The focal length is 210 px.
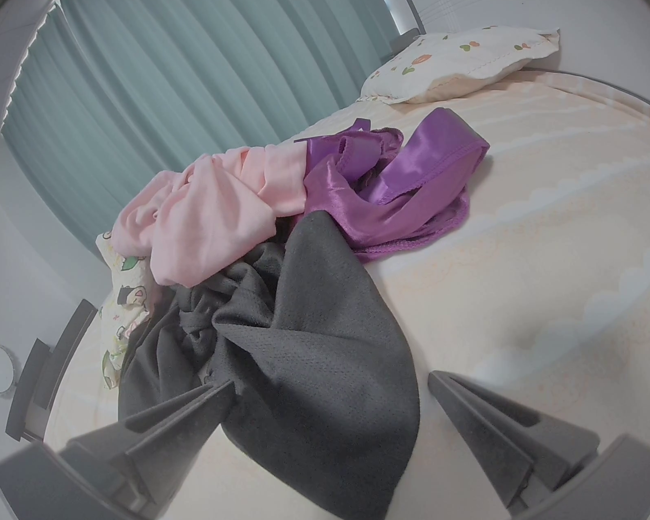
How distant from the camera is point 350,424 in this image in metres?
0.066

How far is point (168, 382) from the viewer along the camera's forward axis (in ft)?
0.331

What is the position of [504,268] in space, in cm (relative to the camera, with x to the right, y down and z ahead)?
(8.9, 0.3, 8.6)

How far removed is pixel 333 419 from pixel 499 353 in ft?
0.232

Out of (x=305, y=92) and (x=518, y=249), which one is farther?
(x=305, y=92)

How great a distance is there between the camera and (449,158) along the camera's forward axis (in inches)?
4.41

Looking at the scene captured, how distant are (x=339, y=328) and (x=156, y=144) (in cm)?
178.0

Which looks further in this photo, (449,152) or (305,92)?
(305,92)

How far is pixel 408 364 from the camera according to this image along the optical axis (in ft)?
0.253

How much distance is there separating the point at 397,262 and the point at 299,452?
0.108 m

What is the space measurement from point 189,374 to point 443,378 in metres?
0.140

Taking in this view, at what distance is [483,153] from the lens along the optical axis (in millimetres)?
129

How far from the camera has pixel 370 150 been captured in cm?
13.9

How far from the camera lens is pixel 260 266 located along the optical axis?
0.427 feet

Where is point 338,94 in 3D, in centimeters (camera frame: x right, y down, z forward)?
(7.8, -98.9, 108.7)

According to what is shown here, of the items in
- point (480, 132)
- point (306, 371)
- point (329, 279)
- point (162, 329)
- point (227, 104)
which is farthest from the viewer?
point (227, 104)

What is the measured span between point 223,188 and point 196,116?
147.9 cm

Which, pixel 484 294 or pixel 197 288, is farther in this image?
pixel 197 288

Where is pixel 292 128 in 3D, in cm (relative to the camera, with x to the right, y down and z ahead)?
(-20.0, -81.9, 119.9)

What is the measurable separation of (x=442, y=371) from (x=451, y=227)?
85 millimetres

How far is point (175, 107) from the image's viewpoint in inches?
39.70

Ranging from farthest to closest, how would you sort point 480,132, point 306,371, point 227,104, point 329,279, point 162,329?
1. point 227,104
2. point 480,132
3. point 162,329
4. point 329,279
5. point 306,371

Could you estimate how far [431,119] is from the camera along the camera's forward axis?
11.9cm
